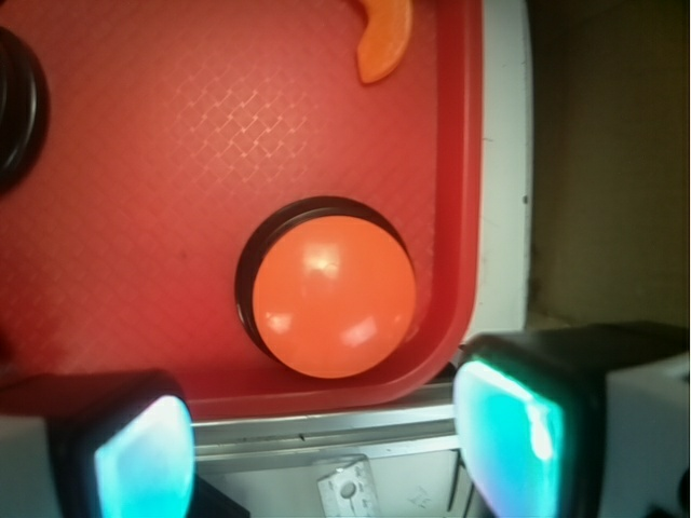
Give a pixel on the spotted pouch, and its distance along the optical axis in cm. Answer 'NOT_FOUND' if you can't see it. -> NOT_FOUND
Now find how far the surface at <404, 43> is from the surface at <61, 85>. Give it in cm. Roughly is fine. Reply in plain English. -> ~15 cm
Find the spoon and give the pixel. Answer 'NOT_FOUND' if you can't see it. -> NOT_FOUND
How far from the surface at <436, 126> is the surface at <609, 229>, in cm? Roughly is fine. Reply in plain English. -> Just about 10 cm.
